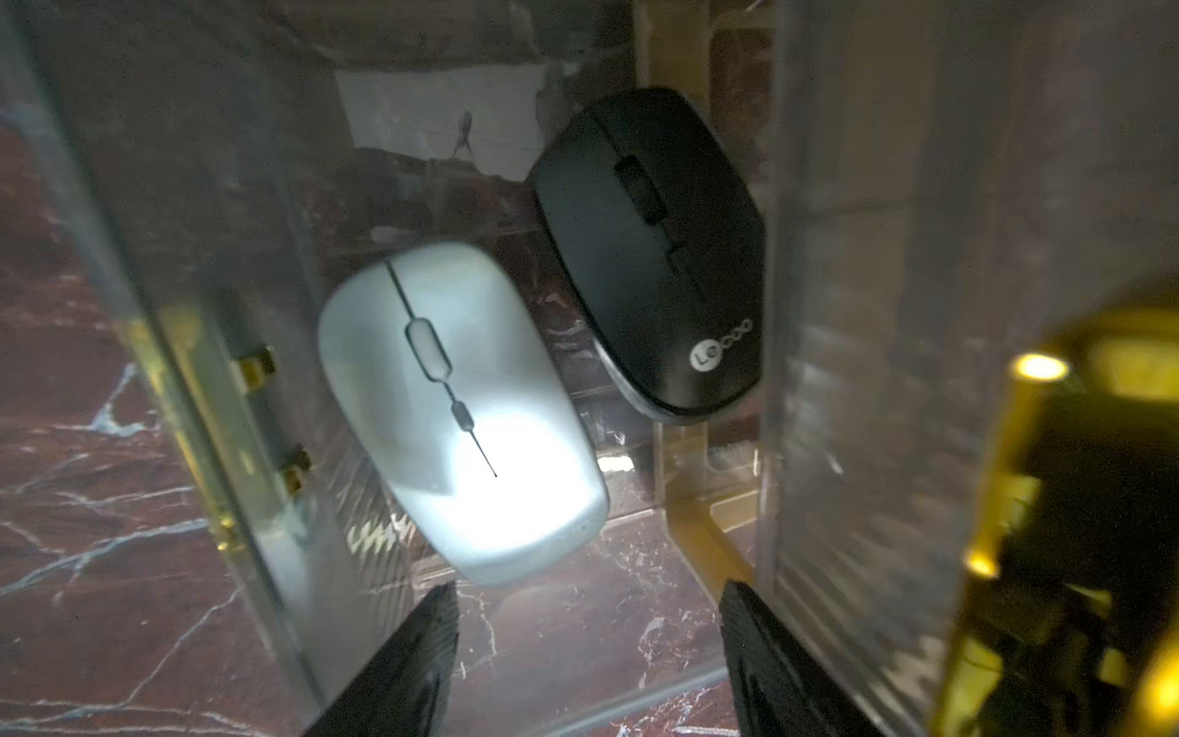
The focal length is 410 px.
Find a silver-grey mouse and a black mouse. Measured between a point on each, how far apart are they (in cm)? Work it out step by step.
Silver-grey mouse: at (444, 379), depth ≈ 10.7 cm
Black mouse: at (653, 221), depth ≈ 11.7 cm
Difference across the image ≈ 6.9 cm
Depth difference = 11.7 − 10.7 = 1.0 cm
Total distance = √(difference across the image² + depth difference²) = √(6.9² + 1.0²) = 7.0 cm
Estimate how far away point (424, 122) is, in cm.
12.2
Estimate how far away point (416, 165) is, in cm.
12.4
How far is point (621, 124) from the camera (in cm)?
11.5
